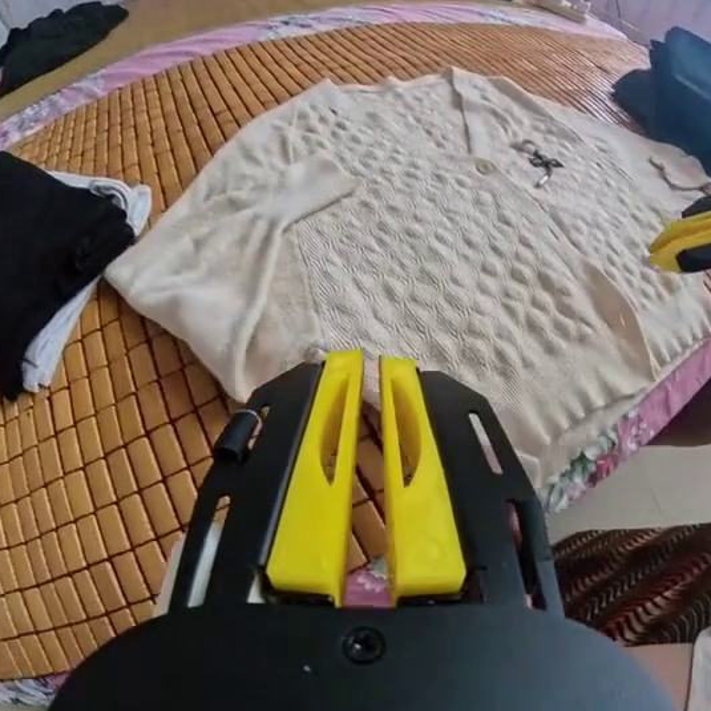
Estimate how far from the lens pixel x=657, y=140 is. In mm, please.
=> 529 mm
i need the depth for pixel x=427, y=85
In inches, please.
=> 20.6 in
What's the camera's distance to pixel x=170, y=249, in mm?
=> 347 mm
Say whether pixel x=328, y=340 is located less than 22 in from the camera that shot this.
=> Yes
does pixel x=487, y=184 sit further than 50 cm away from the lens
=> No
